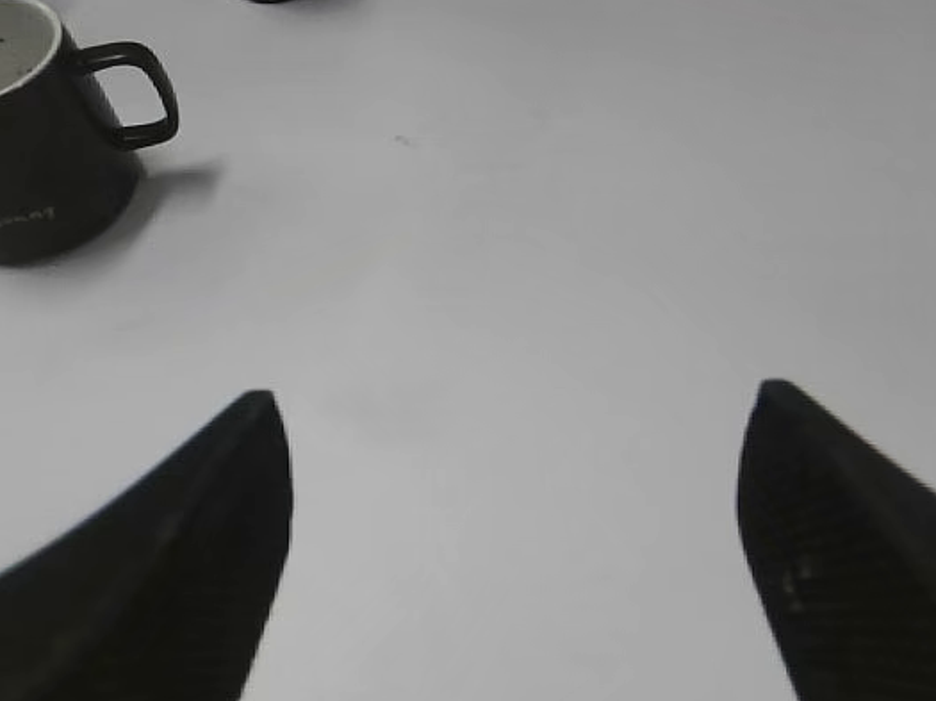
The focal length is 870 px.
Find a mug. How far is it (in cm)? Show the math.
Pixel: (49, 168)
Edge pixels: (66, 31), (66, 248)
Span in the image = 248 - 31 = 217 px
Physical span ~ 9.4 cm
Distance from the camera = focal length * physical span / span in the image = 870 * 9.4 / 217 = 37.7 cm
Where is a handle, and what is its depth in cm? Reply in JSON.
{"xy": [111, 56], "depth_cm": 38.0}
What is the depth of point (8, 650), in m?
0.065
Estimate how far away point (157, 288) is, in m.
0.389
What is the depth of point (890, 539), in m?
0.082
